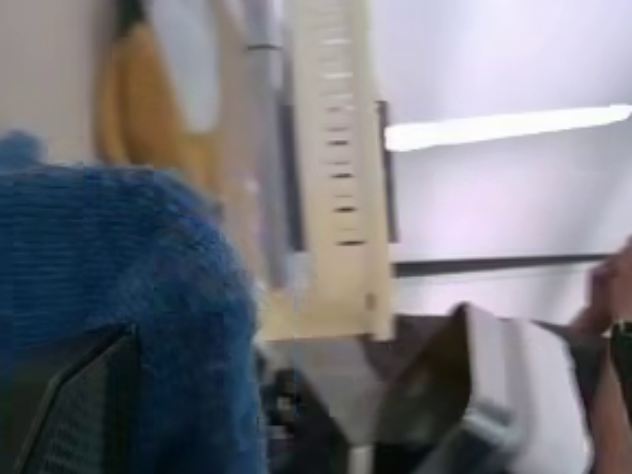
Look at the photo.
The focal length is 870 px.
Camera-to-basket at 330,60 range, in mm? 517 millimetres.
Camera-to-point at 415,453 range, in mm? 172 millimetres.
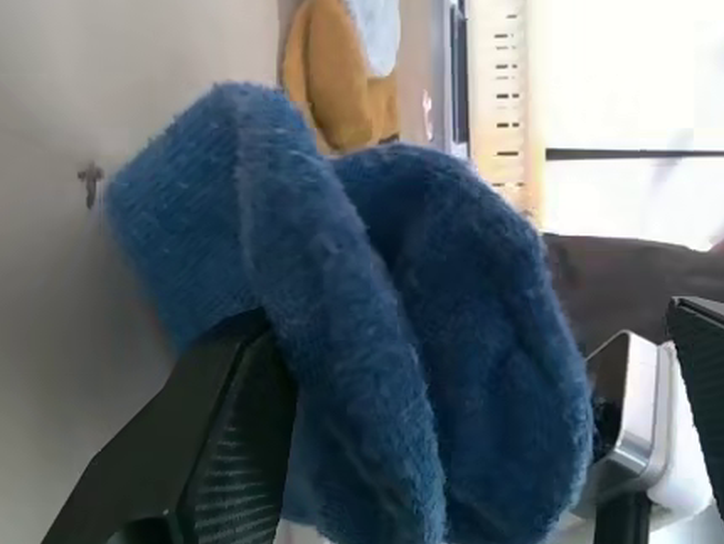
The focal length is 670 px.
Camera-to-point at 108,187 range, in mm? 119 millimetres.
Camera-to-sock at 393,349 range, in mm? 86 millimetres.
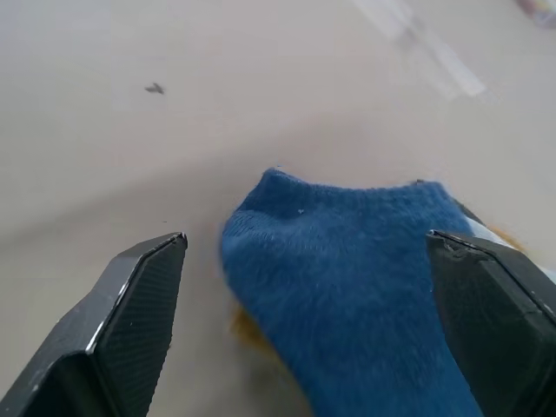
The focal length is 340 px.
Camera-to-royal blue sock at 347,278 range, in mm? 118 millimetres.
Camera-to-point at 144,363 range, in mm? 71 millimetres.
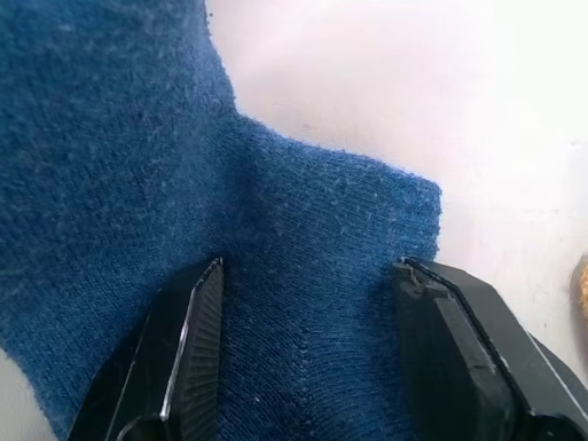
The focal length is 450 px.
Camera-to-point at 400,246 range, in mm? 99 millimetres.
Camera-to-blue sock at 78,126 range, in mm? 59 millimetres.
